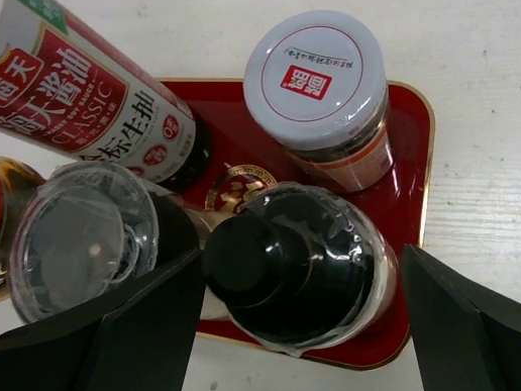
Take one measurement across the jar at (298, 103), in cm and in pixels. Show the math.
Actual span ≈ 5.9 cm
Edge pixels: (248, 107), (387, 97)
Span in the image = √((387 - 248)² + (107 - 97)²) = 139 px
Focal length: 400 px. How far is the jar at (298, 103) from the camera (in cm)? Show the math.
Distance = focal length · actual span / span in the image = 400 · 5.9 / 139 = 17.0 cm
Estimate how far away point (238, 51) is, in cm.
29.6
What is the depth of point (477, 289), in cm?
9.8
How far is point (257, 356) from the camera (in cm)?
24.6
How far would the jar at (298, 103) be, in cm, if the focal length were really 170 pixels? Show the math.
Distance = focal length · actual span / span in the image = 170 · 5.9 / 139 = 7.2 cm
